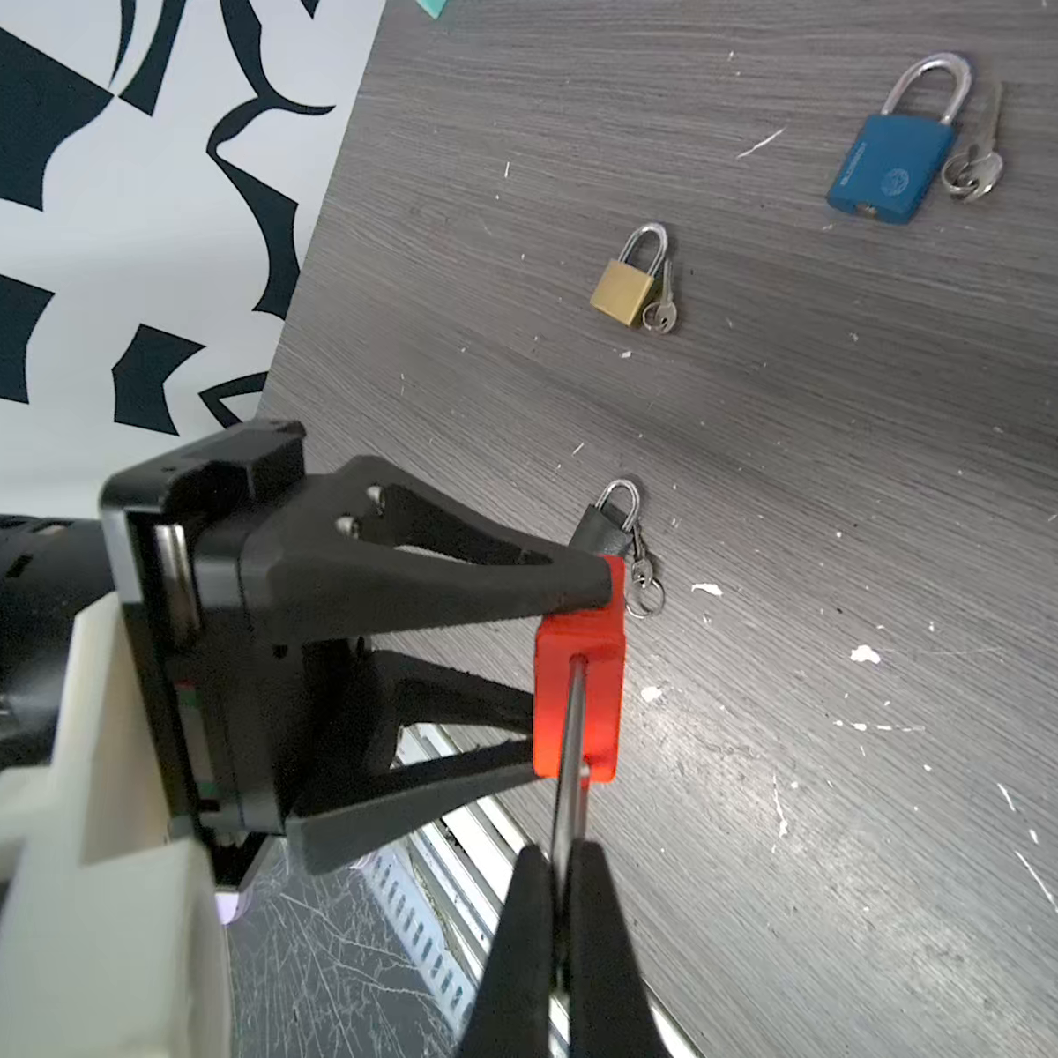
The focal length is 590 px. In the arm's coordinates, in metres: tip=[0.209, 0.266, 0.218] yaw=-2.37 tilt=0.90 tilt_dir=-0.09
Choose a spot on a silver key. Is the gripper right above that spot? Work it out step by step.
Silver key: at (970, 170)
Spot straight below the gripper: (860, 728)
Offset right in the picture ≈ 0.061 m
Offset up in the picture ≈ 0.212 m
Picture right, in the arm's axes = (cos(yaw), sin(yaw)) = (cos(-2.37), sin(-2.37)) = (-0.717, -0.697)
Picture up, in the arm's axes = (-sin(yaw), cos(yaw)) = (0.697, -0.717)
Move = offset right * picture right + offset up * picture up = 0.061 * (-0.717, -0.697) + 0.212 * (0.697, -0.717) = (0.104, -0.195) m
New position = tip + move = (0.209, 0.266) + (0.104, -0.195) = (0.313, 0.071) m
Distance to move = sqrt(0.104^2 + (-0.195)^2) = 0.221 m
Lined up (within 0.02 m)? 0.221 >= 0.02, so no
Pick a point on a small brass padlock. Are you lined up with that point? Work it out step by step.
Small brass padlock: at (623, 292)
Spot straight below the gripper: (860, 728)
Offset right in the picture ≈ -0.101 m
Offset up in the picture ≈ 0.217 m
Picture right, in the arm's axes = (cos(yaw), sin(yaw)) = (cos(-2.37), sin(-2.37)) = (-0.717, -0.697)
Picture up, in the arm's axes = (-sin(yaw), cos(yaw)) = (0.697, -0.717)
Move = offset right * picture right + offset up * picture up = -0.101 * (-0.717, -0.697) + 0.217 * (0.697, -0.717) = (0.224, -0.085) m
New position = tip + move = (0.209, 0.266) + (0.224, -0.085) = (0.433, 0.181) m
Distance to move = sqrt(0.224^2 + (-0.085)^2) = 0.240 m
Lined up (within 0.02 m)? 0.240 >= 0.02, so no
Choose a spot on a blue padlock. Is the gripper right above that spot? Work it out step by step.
Blue padlock: at (888, 170)
Spot straight below the gripper: (860, 728)
Offset right in the picture ≈ 0.033 m
Offset up in the picture ≈ 0.219 m
Picture right, in the arm's axes = (cos(yaw), sin(yaw)) = (cos(-2.37), sin(-2.37)) = (-0.717, -0.697)
Picture up, in the arm's axes = (-sin(yaw), cos(yaw)) = (0.697, -0.717)
Move = offset right * picture right + offset up * picture up = 0.033 * (-0.717, -0.697) + 0.219 * (0.697, -0.717) = (0.129, -0.180) m
New position = tip + move = (0.209, 0.266) + (0.129, -0.180) = (0.338, 0.086) m
Distance to move = sqrt(0.129^2 + (-0.180)^2) = 0.221 m
Lined up (within 0.02 m)? 0.221 >= 0.02, so no
